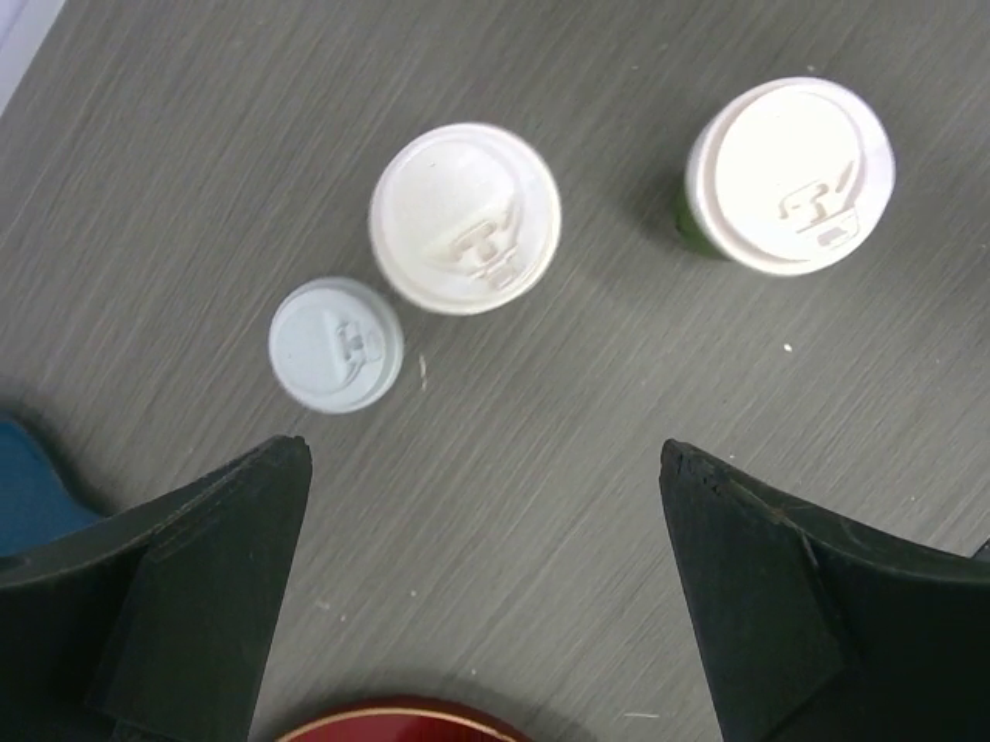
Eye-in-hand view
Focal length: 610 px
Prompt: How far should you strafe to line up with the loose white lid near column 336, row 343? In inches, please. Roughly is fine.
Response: Left 4 in.

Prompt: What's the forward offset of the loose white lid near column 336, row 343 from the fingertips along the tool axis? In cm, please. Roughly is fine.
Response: 19 cm.

